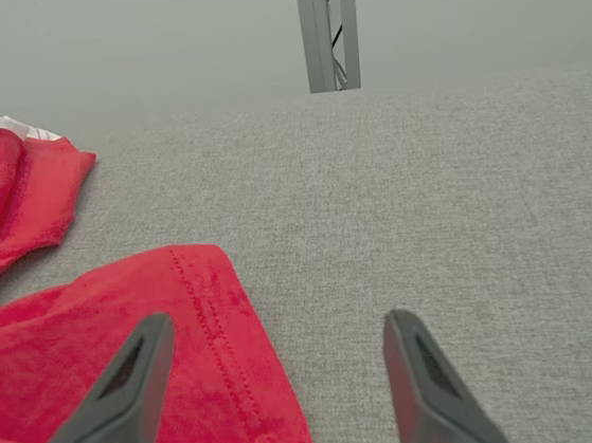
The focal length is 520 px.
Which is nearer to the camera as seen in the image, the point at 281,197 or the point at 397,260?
the point at 397,260

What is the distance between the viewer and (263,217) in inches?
9.94

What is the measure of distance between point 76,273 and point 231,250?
7.3 centimetres

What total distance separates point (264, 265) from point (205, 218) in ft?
0.17

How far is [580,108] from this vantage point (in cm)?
30.6

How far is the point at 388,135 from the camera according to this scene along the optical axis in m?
0.31

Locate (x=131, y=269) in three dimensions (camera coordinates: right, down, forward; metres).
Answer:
(-0.057, 0.017, 0.180)

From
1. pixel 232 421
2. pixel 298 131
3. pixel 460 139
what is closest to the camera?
pixel 232 421

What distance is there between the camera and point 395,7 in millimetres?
616

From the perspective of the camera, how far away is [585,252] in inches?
8.10

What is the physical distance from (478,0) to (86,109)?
510 millimetres

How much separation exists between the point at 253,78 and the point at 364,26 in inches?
5.86

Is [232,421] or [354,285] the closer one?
[232,421]

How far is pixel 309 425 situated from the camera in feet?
0.53

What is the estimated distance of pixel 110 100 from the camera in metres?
0.70

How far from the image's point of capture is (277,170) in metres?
0.29

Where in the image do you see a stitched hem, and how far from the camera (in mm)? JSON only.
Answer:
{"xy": [250, 387], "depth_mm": 155}

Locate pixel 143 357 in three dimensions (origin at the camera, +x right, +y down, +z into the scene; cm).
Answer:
(-2.6, 2.3, 8.8)
